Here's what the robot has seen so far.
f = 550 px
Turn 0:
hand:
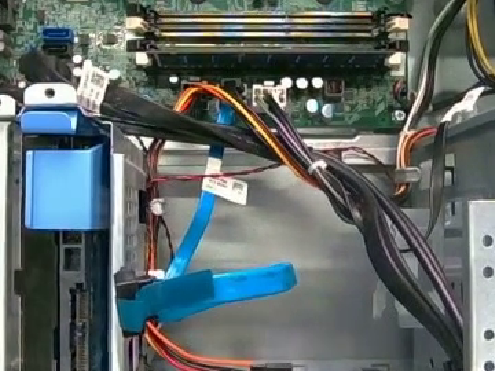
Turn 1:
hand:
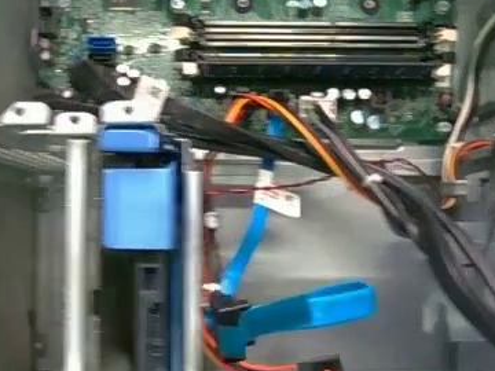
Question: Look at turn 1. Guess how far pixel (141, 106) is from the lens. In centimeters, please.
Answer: about 17.7 cm

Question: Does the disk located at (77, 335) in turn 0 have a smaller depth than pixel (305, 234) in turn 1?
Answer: yes

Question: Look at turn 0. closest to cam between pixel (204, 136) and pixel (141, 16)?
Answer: pixel (204, 136)

